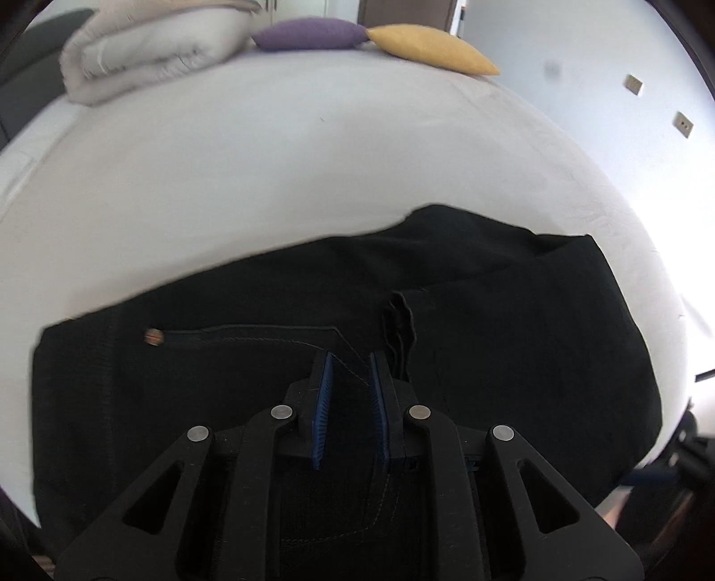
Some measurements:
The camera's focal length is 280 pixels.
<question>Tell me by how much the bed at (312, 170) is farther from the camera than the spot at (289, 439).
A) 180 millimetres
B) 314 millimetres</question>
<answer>A</answer>
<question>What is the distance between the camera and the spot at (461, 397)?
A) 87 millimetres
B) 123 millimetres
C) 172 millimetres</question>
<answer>B</answer>
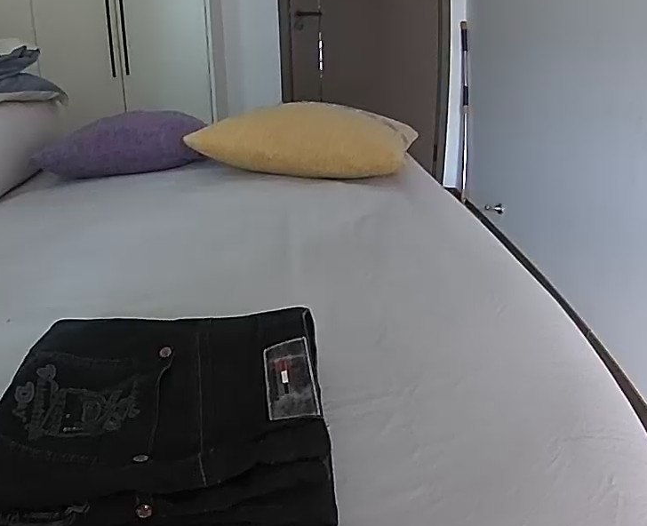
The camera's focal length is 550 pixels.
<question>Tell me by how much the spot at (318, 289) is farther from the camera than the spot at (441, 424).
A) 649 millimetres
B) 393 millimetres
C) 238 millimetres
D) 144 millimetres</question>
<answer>C</answer>
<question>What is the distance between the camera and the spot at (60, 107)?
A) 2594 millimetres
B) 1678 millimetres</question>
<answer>B</answer>
